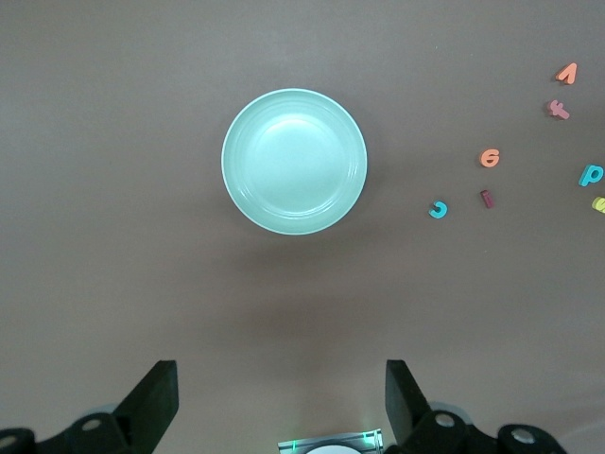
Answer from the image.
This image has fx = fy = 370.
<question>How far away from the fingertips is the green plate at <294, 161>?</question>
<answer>15.2 inches.</answer>
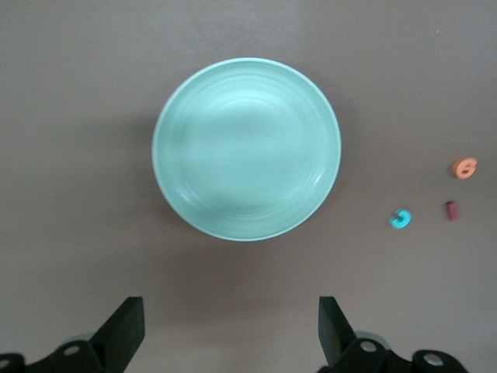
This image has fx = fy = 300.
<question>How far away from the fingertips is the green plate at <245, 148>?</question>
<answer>7.9 inches.</answer>
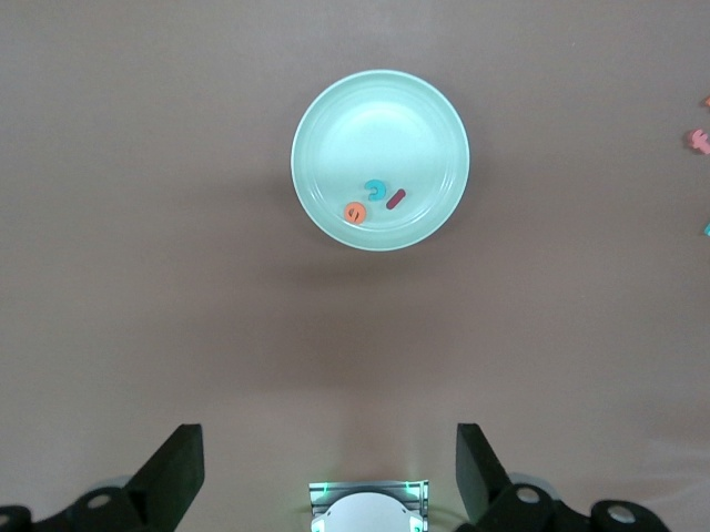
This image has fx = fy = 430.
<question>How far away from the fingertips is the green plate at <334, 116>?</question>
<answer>15.3 inches.</answer>
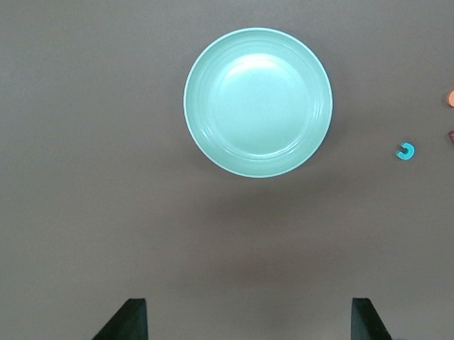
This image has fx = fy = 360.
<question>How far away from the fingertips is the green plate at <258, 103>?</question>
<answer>14.4 inches.</answer>
